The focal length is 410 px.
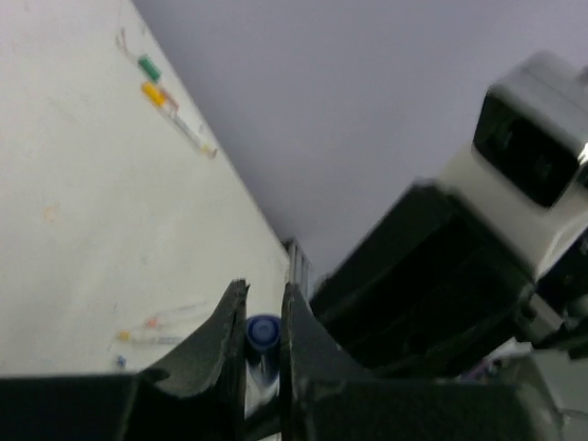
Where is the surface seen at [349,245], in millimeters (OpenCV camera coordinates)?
(108, 49, 801)

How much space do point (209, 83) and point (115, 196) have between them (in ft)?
1.05

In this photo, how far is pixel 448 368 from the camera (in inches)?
6.33

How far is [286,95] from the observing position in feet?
2.10

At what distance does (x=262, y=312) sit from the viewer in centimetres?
11.1

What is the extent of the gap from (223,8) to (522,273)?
0.56m

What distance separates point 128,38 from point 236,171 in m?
0.28

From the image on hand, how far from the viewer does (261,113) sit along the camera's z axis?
65.5cm

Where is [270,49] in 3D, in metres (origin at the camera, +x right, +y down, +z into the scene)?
(-0.035, -0.251, 0.602)

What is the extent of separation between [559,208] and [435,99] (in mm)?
530

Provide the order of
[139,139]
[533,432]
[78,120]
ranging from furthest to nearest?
[139,139], [78,120], [533,432]

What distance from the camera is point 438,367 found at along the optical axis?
155 millimetres

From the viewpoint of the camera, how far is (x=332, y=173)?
713 mm

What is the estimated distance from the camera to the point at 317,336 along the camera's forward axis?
3.69 inches

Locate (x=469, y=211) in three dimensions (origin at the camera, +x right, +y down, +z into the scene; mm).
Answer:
(72, -4, 168)

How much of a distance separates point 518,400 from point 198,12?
0.64 metres

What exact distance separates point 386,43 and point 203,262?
40.3 cm

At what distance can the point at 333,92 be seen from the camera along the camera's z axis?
63.3 cm

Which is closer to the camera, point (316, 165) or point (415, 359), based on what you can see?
point (415, 359)

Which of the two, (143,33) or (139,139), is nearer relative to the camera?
(139,139)

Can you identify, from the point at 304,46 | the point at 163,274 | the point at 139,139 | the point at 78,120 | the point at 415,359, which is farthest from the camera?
the point at 304,46

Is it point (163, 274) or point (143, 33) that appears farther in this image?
point (143, 33)

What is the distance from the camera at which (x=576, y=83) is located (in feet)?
0.43
